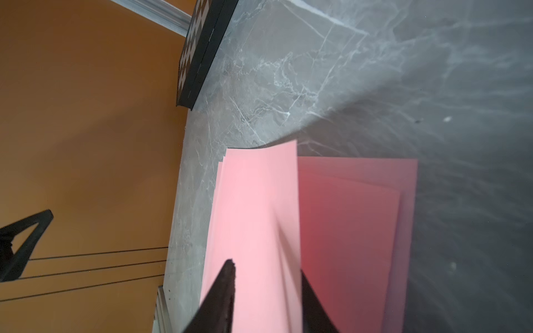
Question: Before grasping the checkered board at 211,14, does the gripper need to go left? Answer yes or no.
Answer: yes

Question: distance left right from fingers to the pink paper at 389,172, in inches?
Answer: 2.4 in to the right

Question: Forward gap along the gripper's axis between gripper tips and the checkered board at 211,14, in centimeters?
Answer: approx. 32.1 cm

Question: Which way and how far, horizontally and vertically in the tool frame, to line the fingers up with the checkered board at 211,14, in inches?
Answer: 3.4 in to the left and 6.1 in up

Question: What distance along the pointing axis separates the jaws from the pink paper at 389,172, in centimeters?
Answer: approx. 1.7 cm

